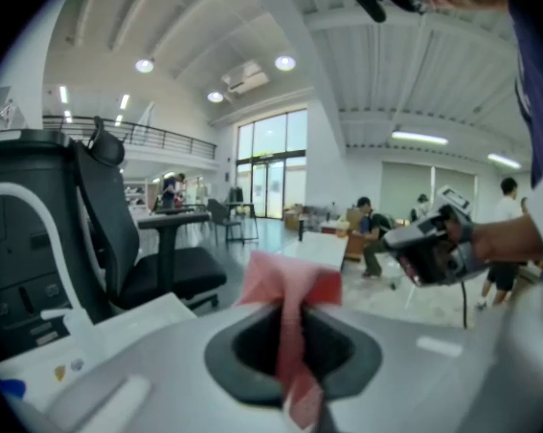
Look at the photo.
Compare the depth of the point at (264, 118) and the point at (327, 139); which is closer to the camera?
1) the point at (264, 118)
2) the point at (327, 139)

2

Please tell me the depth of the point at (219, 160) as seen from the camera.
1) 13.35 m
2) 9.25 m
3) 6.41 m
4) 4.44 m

3

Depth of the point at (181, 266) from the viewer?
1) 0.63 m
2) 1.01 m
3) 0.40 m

1

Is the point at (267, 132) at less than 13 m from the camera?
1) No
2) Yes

2

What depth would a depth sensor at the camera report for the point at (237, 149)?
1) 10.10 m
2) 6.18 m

2

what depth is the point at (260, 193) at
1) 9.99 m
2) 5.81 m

2

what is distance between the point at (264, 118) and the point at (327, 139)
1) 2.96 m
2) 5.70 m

1

